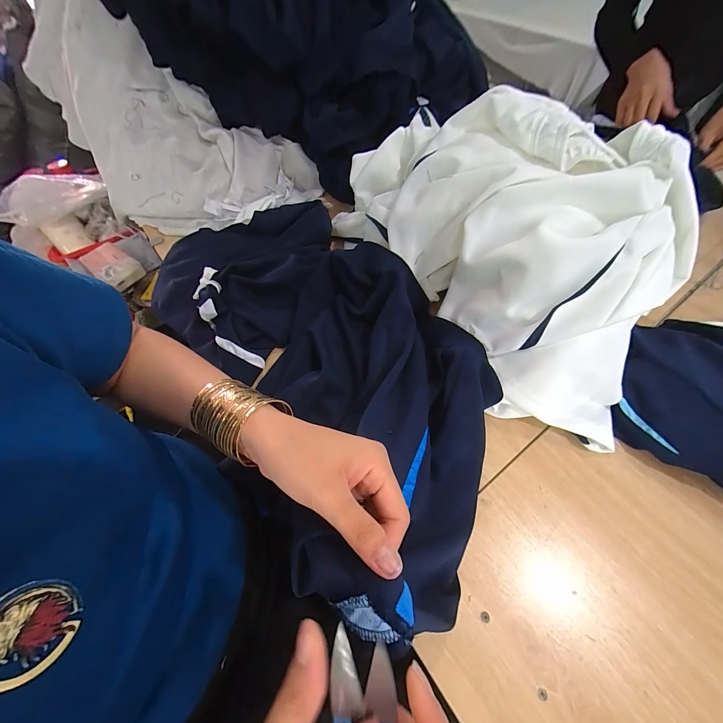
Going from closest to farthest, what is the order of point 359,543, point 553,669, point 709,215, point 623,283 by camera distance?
point 359,543
point 553,669
point 623,283
point 709,215

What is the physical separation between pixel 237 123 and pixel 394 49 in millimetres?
358

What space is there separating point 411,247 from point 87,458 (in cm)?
43.5

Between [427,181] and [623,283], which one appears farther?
[427,181]

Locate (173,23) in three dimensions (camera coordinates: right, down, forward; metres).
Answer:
(-0.346, -0.624, 0.562)

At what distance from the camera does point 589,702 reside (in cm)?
26.9

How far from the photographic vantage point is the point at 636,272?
337 millimetres

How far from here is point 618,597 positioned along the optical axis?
0.309 metres

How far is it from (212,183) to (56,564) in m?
0.649

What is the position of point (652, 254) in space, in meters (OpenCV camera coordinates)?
(0.322, -0.119, 0.338)

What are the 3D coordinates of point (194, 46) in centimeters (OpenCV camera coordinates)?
(-31.8, -60.0, 58.0)

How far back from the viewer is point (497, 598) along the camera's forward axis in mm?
308

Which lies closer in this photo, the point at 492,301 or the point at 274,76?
the point at 492,301

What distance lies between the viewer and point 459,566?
12.53 inches

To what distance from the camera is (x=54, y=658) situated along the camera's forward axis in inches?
5.48

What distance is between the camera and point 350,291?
0.475 metres

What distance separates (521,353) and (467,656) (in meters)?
0.324

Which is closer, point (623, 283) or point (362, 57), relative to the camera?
point (623, 283)

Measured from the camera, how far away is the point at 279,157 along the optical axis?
69.5 centimetres

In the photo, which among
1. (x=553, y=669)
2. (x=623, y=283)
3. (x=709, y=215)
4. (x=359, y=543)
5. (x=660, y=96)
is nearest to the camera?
(x=359, y=543)

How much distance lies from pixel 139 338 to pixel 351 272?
0.961 ft

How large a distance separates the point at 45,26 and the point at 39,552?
1458 millimetres

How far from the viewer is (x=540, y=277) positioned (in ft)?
1.184
